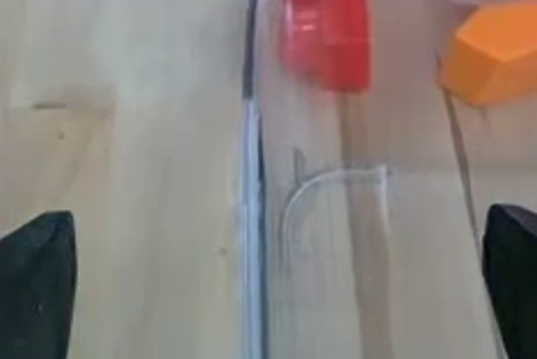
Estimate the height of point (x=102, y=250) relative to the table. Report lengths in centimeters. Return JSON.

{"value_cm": 0.0}

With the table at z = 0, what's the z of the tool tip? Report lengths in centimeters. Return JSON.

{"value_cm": 14.1}

